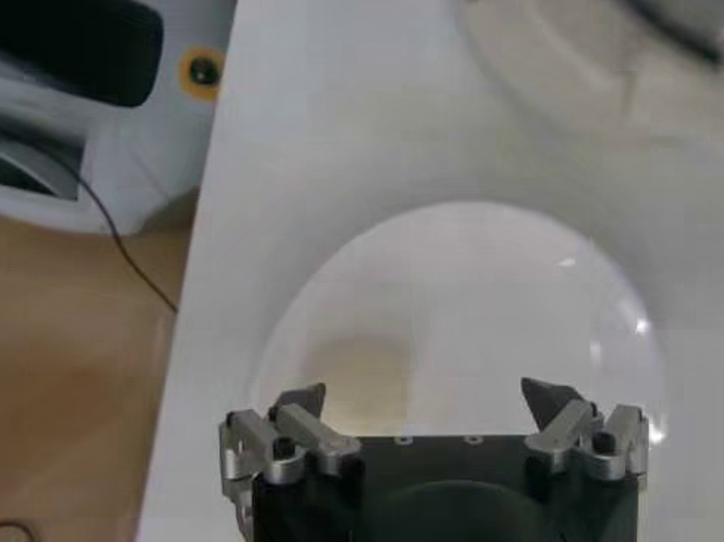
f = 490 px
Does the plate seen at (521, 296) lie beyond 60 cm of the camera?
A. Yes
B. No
B.
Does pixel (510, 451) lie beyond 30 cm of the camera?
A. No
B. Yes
A.
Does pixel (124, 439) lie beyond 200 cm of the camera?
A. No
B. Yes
A.
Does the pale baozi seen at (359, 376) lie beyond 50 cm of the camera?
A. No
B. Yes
A.
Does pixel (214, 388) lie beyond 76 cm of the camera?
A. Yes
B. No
B.
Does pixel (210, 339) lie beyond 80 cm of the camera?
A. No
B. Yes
A.
